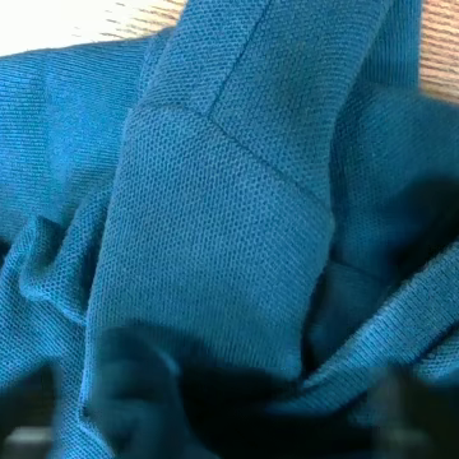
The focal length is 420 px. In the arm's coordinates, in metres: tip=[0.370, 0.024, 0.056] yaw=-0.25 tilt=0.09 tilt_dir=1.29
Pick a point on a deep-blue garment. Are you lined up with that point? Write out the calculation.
Deep-blue garment: pixel (217, 174)
Going straight down, the gripper lands at: (221, 369)
Offset right in the image ≈ -0.001 m
Offset up in the image ≈ 0.045 m
Image right, in the arm's axes = (cos(yaw), sin(yaw)) = (cos(-0.25), sin(-0.25)) = (0.969, -0.247)
Image up, in the arm's axes = (-sin(yaw), cos(yaw)) = (0.247, 0.969)
Move = offset right × image right + offset up × image up = -0.001 × (0.969, -0.247) + 0.045 × (0.247, 0.969) = (0.010, 0.044) m
Goal = tip + move = (0.370, 0.024) + (0.010, 0.044) = (0.380, 0.068) m
Distance to move = √(0.010² + 0.044²) = 0.045 m
Lined up (within 0.02 m)? 0.045 ≥ 0.02, so no
